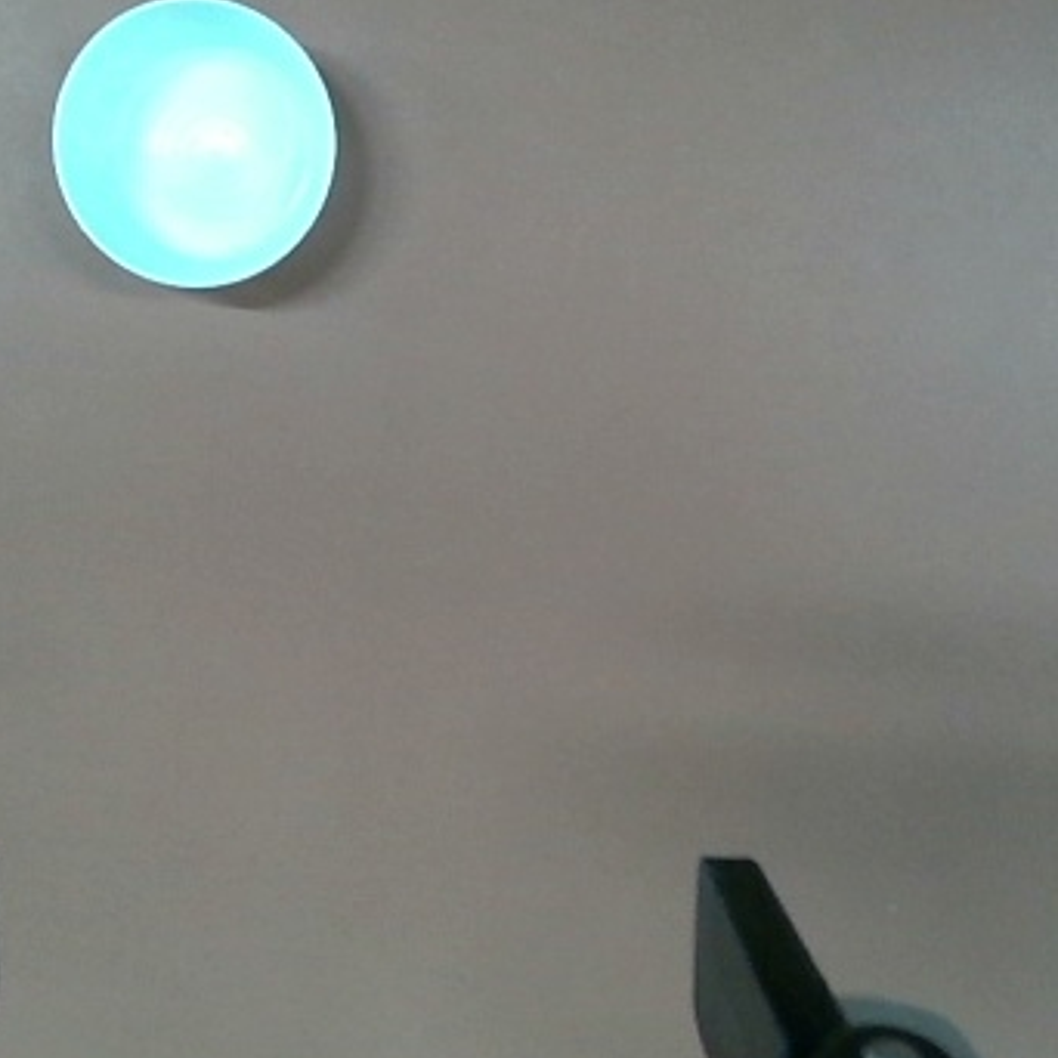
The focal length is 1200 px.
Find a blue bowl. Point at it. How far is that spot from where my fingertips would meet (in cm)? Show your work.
Where the fingertips would meet: pixel (355, 883), depth ≈ 16.4 cm
Blue bowl: pixel (196, 125), depth ≈ 53.5 cm
Forward = object depth − fingertip depth = 53.5 − 16.4 = 37.1 cm
Right of the fingertips ≈ -9.6 cm
Down from the fingertips ≈ -20.4 cm
Total distance = √(forward² + right² + down²) = √(37.1² + (-9.6)² + (-20.4)²) = 43.4 cm
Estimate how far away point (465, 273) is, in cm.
54.4
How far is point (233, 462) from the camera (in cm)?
56.0
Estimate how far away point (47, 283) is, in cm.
55.2
